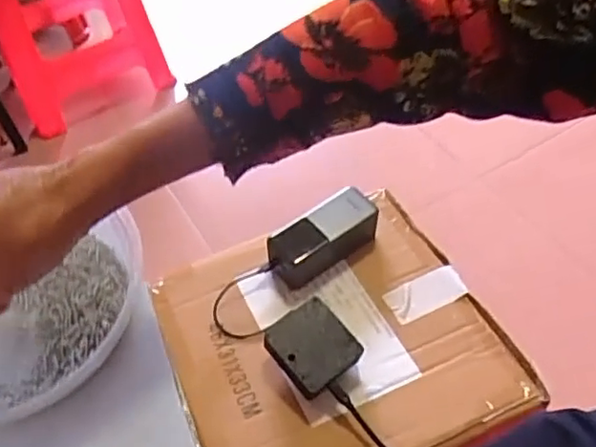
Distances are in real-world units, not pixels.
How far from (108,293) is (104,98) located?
133.2 cm

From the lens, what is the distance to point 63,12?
1708 millimetres

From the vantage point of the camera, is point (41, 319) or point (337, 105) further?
point (41, 319)

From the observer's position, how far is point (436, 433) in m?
0.590

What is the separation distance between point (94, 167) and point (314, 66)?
0.413 ft

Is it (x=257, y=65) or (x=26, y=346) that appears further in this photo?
(x=26, y=346)

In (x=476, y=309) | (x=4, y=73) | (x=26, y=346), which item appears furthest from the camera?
(x=4, y=73)

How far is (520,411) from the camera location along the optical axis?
599 mm

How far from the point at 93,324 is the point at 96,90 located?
1331 millimetres

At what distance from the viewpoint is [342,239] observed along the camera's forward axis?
2.280 feet

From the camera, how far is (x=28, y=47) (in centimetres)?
145.1

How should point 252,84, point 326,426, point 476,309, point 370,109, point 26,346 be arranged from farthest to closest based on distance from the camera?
point 476,309 → point 326,426 → point 26,346 → point 370,109 → point 252,84

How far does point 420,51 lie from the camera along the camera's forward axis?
12.77 inches

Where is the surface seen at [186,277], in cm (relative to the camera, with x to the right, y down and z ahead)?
(-13.3, 6.4, 70.6)

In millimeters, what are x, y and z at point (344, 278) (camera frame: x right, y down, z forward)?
(53, 64, 706)

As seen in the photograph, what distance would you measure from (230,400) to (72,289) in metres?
0.269

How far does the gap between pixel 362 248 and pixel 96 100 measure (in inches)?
44.67

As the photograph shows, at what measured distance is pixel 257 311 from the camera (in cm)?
68.6

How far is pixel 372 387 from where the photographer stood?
62.0 centimetres

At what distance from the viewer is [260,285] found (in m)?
0.697

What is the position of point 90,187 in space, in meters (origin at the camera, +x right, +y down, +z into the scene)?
(-0.106, -0.018, 0.299)

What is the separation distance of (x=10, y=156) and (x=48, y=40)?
0.469 m

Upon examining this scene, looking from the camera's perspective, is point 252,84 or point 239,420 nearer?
point 252,84
